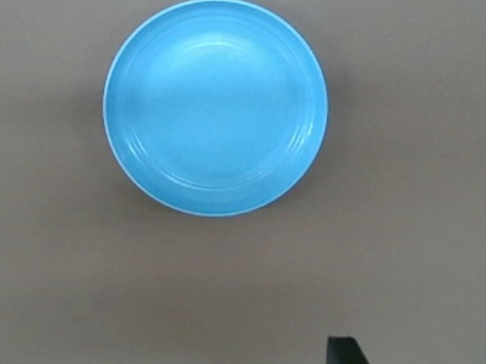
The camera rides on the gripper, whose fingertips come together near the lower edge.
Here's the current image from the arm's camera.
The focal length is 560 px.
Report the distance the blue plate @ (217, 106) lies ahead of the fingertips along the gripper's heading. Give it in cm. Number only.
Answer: 35.3
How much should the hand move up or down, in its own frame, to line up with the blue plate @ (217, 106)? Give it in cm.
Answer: up 6.0
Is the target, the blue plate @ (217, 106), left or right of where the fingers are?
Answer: right
